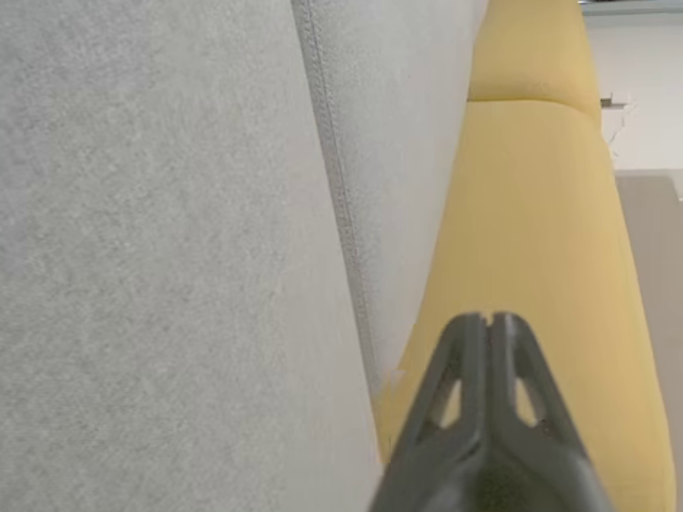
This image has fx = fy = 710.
If I drew a straight line from the spot at pixel [609, 402] to the spot at pixel [638, 81], how long would it be in centimeters? 204.3 cm
Does the spot at pixel [400, 88] appear deeper in the image than the spot at pixel [620, 356]? Yes or no? no
What depth does the camera see the spot at pixel [620, 64] at in centimeters? 269.1 cm
